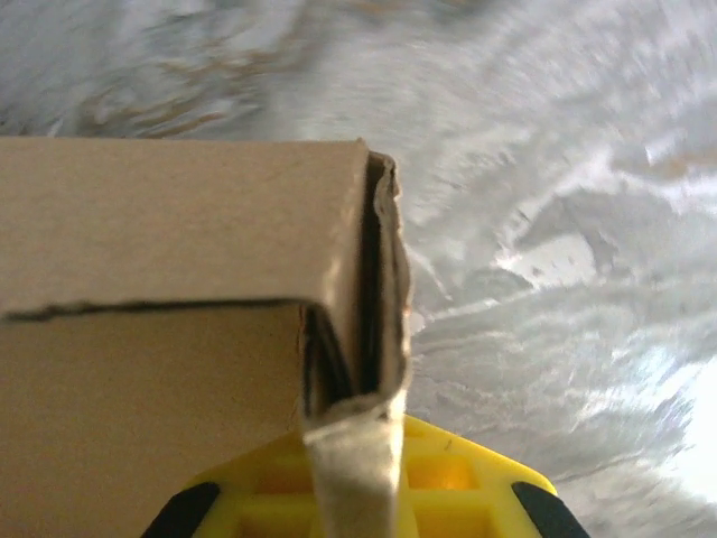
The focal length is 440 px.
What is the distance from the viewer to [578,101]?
0.444 feet

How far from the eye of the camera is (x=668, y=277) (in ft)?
0.531

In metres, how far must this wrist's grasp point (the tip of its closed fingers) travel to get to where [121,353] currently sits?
0.079

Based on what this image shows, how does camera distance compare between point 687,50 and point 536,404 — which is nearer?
point 687,50

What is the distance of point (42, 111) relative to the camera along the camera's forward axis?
116 mm

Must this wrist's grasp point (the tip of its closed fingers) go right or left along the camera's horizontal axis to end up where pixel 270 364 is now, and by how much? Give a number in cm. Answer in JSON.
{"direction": "left", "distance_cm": 2.8}

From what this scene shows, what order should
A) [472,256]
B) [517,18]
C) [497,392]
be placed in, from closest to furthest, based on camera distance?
[517,18] < [472,256] < [497,392]

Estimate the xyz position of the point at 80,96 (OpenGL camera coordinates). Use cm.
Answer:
(-7.5, 4.6, -11.6)

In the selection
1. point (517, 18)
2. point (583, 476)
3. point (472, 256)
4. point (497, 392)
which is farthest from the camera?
point (583, 476)

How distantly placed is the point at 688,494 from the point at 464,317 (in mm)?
156

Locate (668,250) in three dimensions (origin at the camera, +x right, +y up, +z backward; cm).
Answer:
(11.2, 0.7, -15.8)

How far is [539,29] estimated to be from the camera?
0.127 meters

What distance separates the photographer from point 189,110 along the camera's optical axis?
0.396 ft

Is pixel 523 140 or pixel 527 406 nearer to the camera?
pixel 523 140

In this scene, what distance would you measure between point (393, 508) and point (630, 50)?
5.76 inches

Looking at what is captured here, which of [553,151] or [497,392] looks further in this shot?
[497,392]

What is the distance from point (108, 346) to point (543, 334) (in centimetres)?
14.6

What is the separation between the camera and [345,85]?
0.407 ft

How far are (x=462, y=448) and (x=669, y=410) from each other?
0.534ft

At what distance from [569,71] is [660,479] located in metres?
0.185

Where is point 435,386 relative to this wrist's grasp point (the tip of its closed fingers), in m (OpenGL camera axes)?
(0.027, -0.008, -0.070)

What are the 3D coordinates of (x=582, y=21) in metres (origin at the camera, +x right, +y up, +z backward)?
(0.065, 0.073, -0.128)

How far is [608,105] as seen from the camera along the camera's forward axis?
0.137 meters

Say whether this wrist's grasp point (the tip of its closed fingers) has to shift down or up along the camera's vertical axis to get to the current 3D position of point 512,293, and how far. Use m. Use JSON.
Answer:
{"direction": "up", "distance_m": 0.027}

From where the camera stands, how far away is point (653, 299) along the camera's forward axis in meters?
0.164

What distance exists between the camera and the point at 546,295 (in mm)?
157

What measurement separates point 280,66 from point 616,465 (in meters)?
0.209
